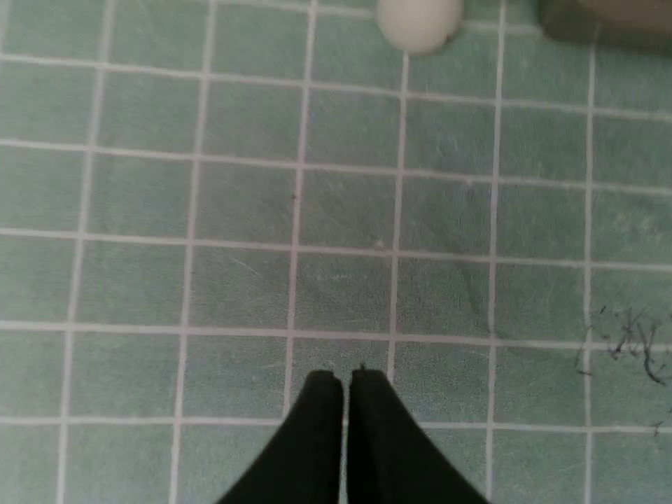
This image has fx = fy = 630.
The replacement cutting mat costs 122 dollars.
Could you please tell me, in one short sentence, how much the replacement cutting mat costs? The replacement cutting mat costs 122 dollars.
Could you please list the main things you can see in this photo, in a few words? Green gridded mat, dark gripper fingers, pale rounded object, brownish object
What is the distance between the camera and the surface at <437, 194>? 30.6 cm
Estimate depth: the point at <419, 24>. 29.2 cm
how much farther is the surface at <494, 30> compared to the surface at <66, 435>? 5.2 cm
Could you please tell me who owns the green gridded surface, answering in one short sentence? I'm sorry, but I can't tell who owns it from the photo.
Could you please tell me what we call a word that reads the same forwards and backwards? A palindrome
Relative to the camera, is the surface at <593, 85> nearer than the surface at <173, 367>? no
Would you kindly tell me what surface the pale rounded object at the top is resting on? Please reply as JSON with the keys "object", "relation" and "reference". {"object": "pale rounded object", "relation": "on", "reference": "green mat with a grid of pale lines"}
